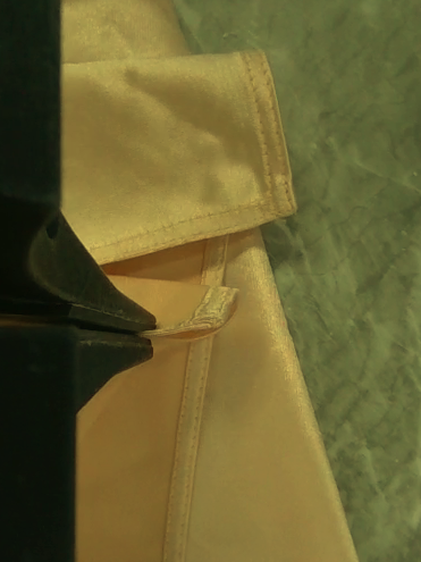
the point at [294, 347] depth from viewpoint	17.1cm.
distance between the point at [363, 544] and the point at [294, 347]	7.0cm.
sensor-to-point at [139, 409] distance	16.8cm.
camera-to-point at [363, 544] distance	15.3cm.
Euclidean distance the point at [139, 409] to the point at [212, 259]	5.9cm.
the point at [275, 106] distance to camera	17.5cm.
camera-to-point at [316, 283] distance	17.5cm.
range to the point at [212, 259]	17.7cm.
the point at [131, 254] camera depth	16.9cm.
